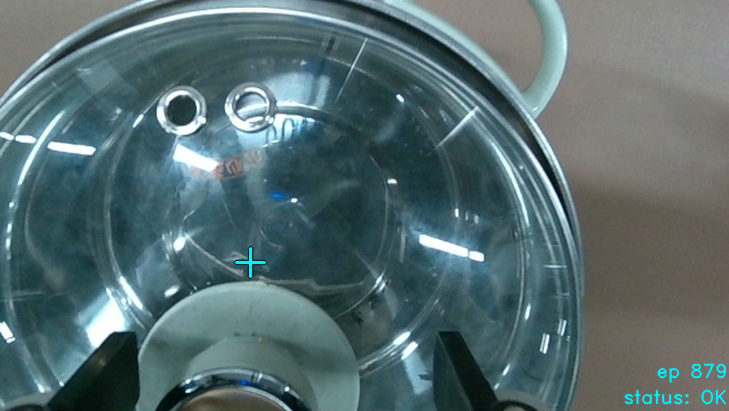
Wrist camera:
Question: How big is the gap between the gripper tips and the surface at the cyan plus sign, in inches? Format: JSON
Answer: {"answer_in": 1.4}

